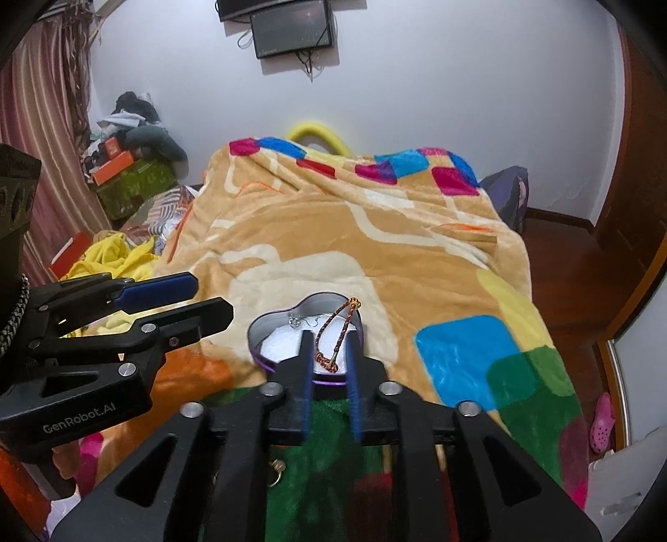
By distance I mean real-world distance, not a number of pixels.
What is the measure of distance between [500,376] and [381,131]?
1.312 metres

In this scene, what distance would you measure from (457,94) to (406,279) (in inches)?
49.44

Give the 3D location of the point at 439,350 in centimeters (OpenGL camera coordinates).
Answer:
(10.2, -6.6, -20.7)

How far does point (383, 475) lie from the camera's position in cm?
13.4

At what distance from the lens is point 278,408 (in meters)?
0.074

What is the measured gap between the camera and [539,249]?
108.0cm

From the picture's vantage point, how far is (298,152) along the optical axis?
2.215 feet

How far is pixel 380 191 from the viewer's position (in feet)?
1.933

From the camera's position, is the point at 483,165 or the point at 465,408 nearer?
the point at 465,408

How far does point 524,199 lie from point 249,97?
5.069ft

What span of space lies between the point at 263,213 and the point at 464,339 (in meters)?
0.320

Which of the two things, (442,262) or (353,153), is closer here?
(442,262)

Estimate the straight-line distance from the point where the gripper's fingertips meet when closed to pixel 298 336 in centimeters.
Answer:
10.0

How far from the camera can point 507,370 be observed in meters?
0.176

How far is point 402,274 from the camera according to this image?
28.4cm

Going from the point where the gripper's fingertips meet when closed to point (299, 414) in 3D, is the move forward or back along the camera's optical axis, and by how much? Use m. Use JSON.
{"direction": "back", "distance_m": 0.057}

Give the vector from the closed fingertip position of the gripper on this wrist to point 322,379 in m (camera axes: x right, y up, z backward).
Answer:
(-0.003, -0.036, -0.042)

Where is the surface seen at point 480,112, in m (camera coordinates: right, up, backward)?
(0.805, 0.845, -0.948)

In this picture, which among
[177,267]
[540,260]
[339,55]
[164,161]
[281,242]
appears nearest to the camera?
[281,242]

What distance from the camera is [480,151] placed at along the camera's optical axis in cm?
110.5

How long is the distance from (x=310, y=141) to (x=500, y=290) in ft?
4.216

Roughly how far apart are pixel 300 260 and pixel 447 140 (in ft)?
4.148

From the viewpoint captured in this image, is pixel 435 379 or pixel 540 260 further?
pixel 540 260

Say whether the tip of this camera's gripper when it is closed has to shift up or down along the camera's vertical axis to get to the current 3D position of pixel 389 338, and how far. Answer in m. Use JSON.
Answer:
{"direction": "down", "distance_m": 0.021}

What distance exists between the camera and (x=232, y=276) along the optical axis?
0.312 metres

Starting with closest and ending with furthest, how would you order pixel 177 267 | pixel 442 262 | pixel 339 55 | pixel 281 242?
pixel 442 262
pixel 281 242
pixel 177 267
pixel 339 55

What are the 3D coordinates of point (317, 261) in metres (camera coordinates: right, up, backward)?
(-0.010, 0.018, -0.309)
